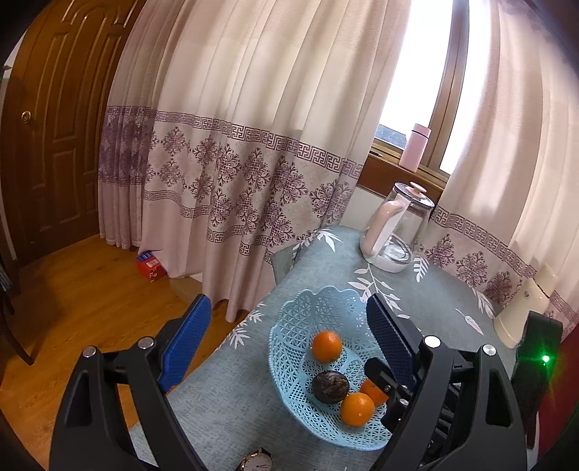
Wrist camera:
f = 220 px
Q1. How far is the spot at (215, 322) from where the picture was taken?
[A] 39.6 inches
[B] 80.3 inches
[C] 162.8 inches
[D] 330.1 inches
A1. [A] 39.6 inches

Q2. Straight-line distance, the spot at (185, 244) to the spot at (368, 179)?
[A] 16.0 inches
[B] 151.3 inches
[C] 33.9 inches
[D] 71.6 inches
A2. [C] 33.9 inches

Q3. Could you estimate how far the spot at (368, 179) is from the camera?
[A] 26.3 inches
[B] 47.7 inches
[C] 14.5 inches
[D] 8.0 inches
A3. [A] 26.3 inches

